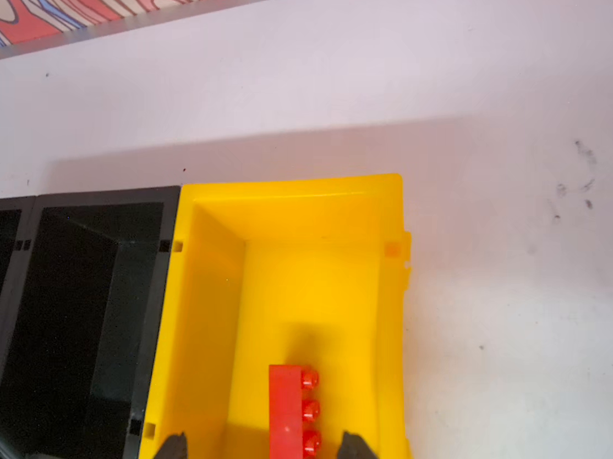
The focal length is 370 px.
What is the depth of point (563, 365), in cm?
19.5
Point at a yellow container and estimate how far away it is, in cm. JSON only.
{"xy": [291, 256], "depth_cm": 26.0}
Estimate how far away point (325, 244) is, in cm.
24.6
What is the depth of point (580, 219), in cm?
20.9
